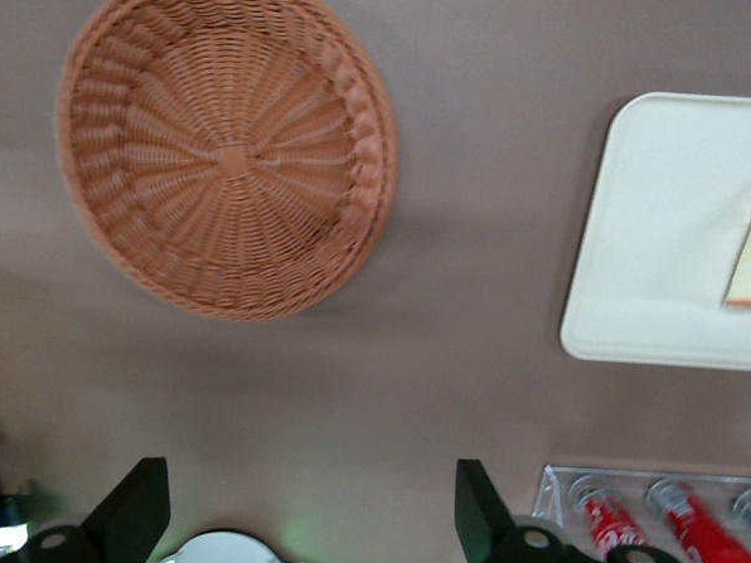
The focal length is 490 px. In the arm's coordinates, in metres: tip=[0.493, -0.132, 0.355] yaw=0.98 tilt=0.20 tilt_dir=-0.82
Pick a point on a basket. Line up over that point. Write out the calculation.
Basket: pixel (228, 153)
Going straight down, the gripper lands at: (351, 247)
Offset right in the picture ≈ -0.117 m
Offset up in the picture ≈ 0.083 m
Picture right, in the arm's axes = (cos(yaw), sin(yaw)) = (cos(0.98), sin(0.98)) = (0.557, 0.830)
Picture up, in the arm's axes = (-sin(yaw), cos(yaw)) = (-0.830, 0.557)
Move = offset right × picture right + offset up × picture up = -0.117 × (0.557, 0.830) + 0.083 × (-0.830, 0.557) = (-0.134, -0.051) m
Target = tip + move = (0.493, -0.132) + (-0.134, -0.051) = (0.359, -0.183) m
Distance to move = √((-0.134)² + (-0.051)²) = 0.143 m
Lined up already (within 0.02 m)? 0.143 ≥ 0.02, so no
